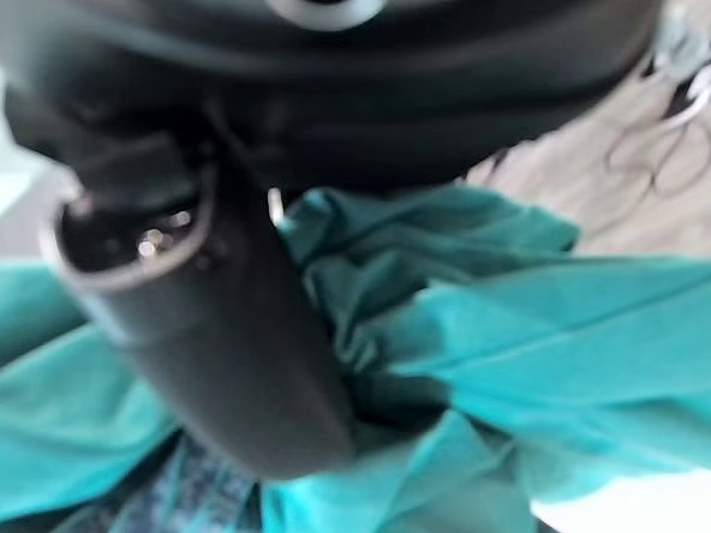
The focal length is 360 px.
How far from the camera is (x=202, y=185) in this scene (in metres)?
0.065

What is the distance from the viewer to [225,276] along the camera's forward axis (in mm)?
64

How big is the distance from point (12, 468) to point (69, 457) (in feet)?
0.043

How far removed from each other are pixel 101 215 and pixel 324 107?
44mm

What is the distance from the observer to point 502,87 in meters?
0.063

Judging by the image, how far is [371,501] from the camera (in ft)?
0.312

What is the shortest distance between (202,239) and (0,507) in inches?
3.59

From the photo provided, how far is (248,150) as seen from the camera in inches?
2.98

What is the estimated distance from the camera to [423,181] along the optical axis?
0.091 meters

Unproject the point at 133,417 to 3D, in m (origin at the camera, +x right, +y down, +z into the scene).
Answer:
(-0.057, 0.038, 0.092)

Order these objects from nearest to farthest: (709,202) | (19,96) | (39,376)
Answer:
(19,96), (39,376), (709,202)

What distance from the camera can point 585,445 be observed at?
105 mm

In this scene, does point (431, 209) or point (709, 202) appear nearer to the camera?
point (431, 209)

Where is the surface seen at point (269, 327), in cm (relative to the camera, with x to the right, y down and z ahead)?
(-1.7, 1.2, 7.1)

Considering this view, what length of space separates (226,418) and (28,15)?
74mm

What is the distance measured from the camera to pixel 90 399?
9.3cm

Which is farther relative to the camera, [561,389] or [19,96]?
[561,389]
